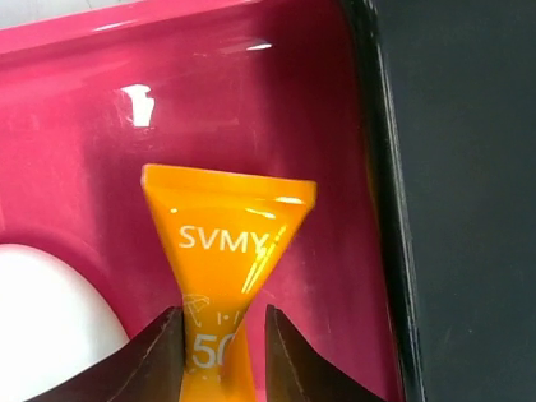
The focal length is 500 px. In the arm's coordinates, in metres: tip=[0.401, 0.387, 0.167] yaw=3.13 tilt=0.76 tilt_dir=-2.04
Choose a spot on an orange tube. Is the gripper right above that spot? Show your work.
Orange tube: at (226, 246)
Spot straight below the gripper: (224, 315)
Offset right in the picture ≈ -0.006 m
Offset up in the picture ≈ 0.025 m
Picture right, in the arm's axes = (cos(yaw), sin(yaw)) = (cos(3.13), sin(3.13)) = (-1.000, 0.012)
Picture up, in the arm's axes = (-sin(yaw), cos(yaw)) = (-0.012, -1.000)
Move = offset right · picture right + offset up · picture up = -0.006 · (-1.000, 0.012) + 0.025 · (-0.012, -1.000) = (0.006, -0.025) m
Goal = tip + move = (0.401, 0.387) + (0.006, -0.025) = (0.407, 0.362) m
Length of the move = √(0.006² + (-0.025)²) = 0.026 m
Lined up (within 0.02 m)? 0.026 ≥ 0.02, so no
